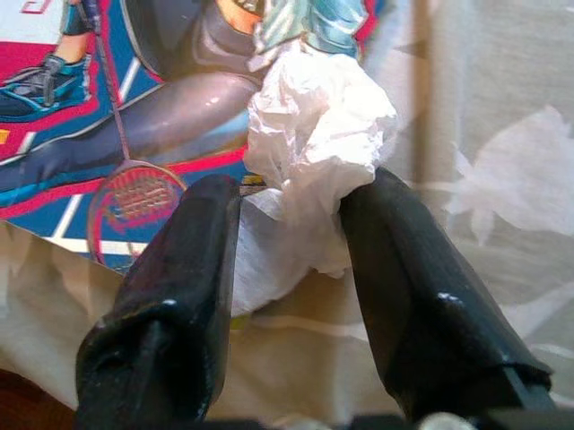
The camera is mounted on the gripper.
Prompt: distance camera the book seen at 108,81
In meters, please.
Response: I'd estimate 0.120 m.

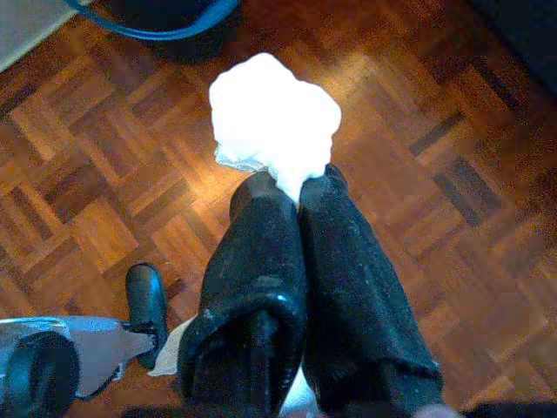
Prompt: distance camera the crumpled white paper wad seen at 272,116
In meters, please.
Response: I'd estimate 0.083 m.

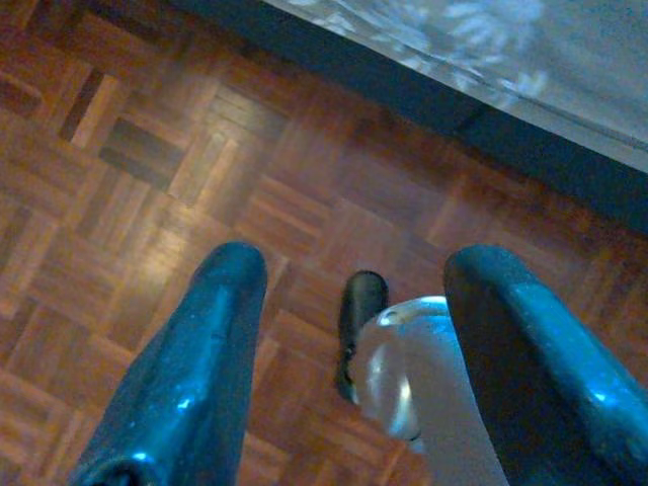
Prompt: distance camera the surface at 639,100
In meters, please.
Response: I'd estimate 0.364 m.

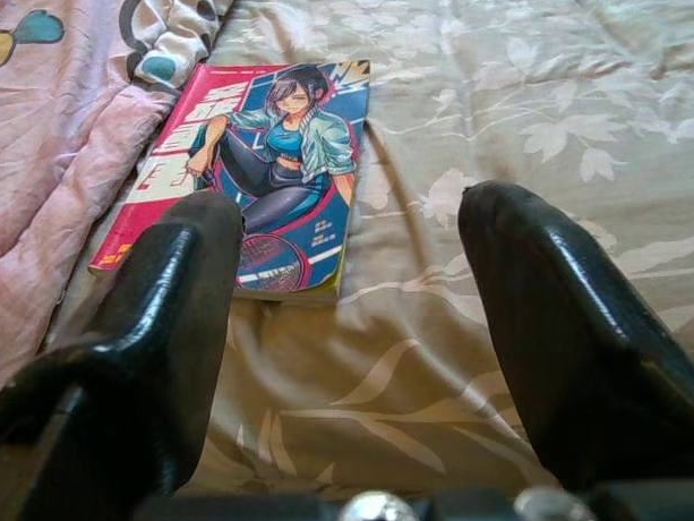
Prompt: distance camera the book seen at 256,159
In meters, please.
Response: I'd estimate 0.309 m.

